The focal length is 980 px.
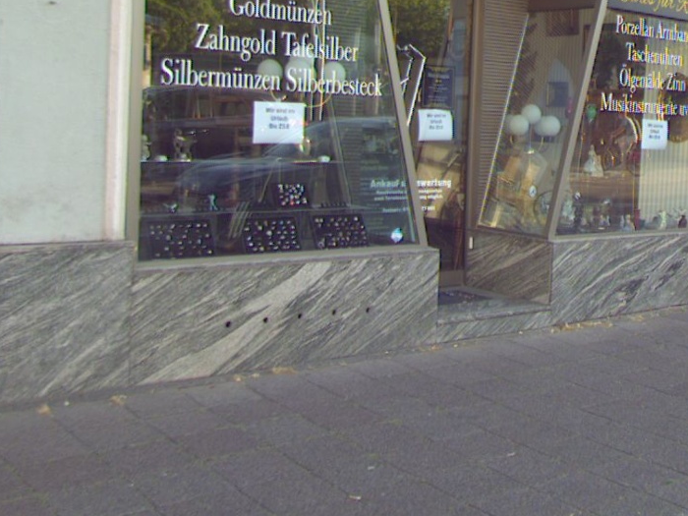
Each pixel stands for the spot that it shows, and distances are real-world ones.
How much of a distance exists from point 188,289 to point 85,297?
1.54ft

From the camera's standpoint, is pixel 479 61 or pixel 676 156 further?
pixel 676 156

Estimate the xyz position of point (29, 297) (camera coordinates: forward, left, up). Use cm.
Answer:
(453, 134, -15)

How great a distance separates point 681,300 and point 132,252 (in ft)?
13.4

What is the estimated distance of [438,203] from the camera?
22.6 ft

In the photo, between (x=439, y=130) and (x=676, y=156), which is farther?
(x=676, y=156)

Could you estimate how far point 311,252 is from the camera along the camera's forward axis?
17.4 feet

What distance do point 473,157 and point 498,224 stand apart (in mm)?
724

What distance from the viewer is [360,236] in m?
5.67

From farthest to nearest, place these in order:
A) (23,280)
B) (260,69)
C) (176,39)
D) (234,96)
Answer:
(176,39) > (234,96) > (260,69) > (23,280)

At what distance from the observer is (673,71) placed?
6968 millimetres

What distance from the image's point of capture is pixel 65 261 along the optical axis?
457 centimetres

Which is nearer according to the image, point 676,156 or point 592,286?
point 592,286

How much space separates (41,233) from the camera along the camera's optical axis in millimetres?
4592

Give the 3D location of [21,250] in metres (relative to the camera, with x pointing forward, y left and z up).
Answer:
(4.51, 1.37, 0.05)

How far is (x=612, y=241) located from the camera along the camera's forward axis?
6550mm

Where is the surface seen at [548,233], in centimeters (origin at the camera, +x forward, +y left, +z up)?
(640, -137, 15)

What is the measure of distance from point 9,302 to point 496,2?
3.92 m

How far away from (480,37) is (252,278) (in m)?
2.74

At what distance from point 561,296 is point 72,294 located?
3.14m

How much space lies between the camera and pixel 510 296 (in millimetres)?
6408

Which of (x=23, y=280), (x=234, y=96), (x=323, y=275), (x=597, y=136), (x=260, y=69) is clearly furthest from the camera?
(x=597, y=136)

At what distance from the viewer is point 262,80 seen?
5.08 m
